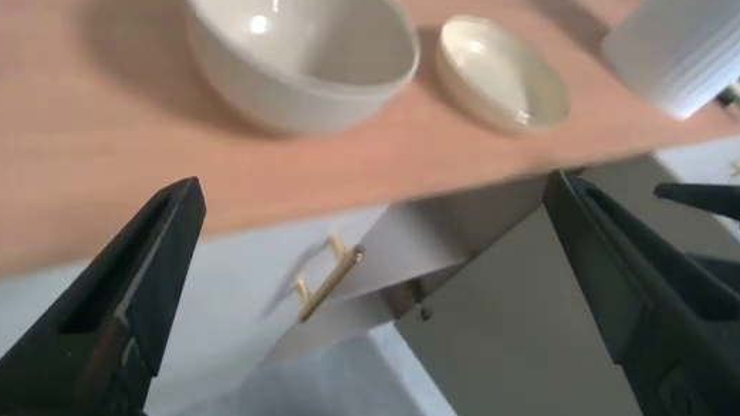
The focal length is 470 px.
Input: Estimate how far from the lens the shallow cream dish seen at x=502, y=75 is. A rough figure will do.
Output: about 426 millimetres
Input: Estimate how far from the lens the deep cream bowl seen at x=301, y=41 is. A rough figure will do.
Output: about 298 millimetres
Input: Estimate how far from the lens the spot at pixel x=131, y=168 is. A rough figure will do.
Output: about 183 millimetres
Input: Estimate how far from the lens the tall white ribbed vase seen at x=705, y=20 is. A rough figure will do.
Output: about 537 millimetres
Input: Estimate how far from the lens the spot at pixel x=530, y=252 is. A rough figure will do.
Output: about 728 millimetres
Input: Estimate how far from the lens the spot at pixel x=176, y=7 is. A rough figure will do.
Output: about 267 millimetres
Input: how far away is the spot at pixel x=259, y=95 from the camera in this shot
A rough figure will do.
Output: about 216 millimetres
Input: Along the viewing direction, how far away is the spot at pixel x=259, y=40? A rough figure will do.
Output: about 282 millimetres
